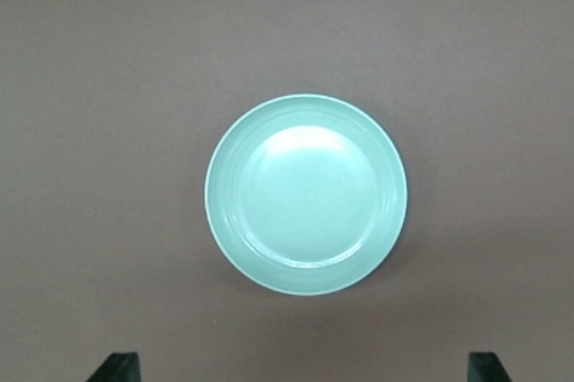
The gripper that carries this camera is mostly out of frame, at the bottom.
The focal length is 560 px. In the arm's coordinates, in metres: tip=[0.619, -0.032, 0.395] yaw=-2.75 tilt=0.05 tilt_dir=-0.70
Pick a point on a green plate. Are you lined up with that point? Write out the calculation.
Green plate: pixel (305, 180)
Spot straight below the gripper: (341, 200)
Error right in the image ≈ -0.036 m
Error up in the image ≈ 0.021 m
Image right, in the arm's axes = (cos(yaw), sin(yaw)) = (cos(-2.75), sin(-2.75)) = (-0.924, -0.382)
Image up, in the arm's axes = (-sin(yaw), cos(yaw)) = (0.382, -0.924)
Move = error right * image right + error up * image up = -0.036 * (-0.924, -0.382) + 0.021 * (0.382, -0.924) = (0.041, -0.006) m
Target = tip + move = (0.619, -0.032) + (0.041, -0.006) = (0.660, -0.038) m
Length of the move = sqrt(0.041^2 + (-0.006)^2) = 0.041 m
Lined up (within 0.02 m)? 0.041 >= 0.02, so no
